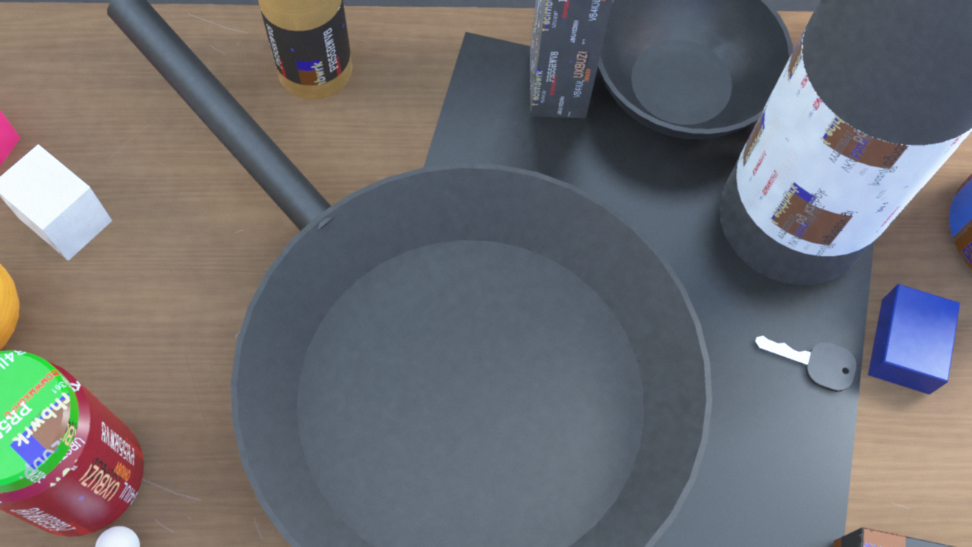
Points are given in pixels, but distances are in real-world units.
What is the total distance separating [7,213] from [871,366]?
0.495m

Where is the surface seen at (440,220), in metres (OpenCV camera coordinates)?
(-0.025, -0.030, 0.578)

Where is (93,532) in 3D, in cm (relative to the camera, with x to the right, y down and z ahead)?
(-19.9, 13.1, 52.0)

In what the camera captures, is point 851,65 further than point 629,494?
No

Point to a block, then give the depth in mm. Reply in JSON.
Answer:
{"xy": [53, 202], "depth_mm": 550}

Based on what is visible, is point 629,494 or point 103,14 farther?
point 103,14

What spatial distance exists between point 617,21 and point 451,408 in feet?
0.851

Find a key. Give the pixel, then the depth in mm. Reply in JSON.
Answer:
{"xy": [818, 362], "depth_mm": 566}

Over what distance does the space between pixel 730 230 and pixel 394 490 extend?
0.240 m

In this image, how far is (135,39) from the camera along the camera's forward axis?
1.845 feet

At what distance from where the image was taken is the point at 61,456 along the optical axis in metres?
0.434

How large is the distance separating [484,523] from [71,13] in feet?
1.345

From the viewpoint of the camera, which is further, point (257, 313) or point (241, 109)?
point (241, 109)

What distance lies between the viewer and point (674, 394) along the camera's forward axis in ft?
1.749

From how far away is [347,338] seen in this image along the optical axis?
562 millimetres

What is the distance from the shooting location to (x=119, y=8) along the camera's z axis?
0.561 m

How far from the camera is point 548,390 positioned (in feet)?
1.818

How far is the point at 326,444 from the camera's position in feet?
1.766

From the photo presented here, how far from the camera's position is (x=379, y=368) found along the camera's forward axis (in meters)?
0.556
